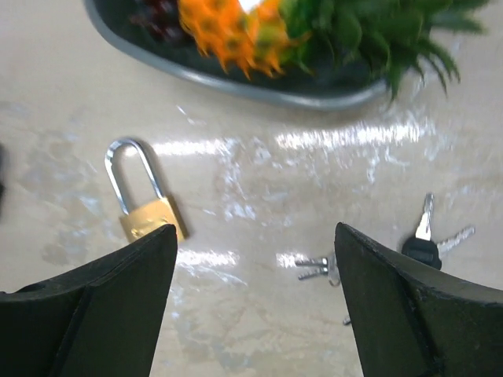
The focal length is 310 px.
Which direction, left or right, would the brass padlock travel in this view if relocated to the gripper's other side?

right

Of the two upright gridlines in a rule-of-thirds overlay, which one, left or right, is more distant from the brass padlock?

right

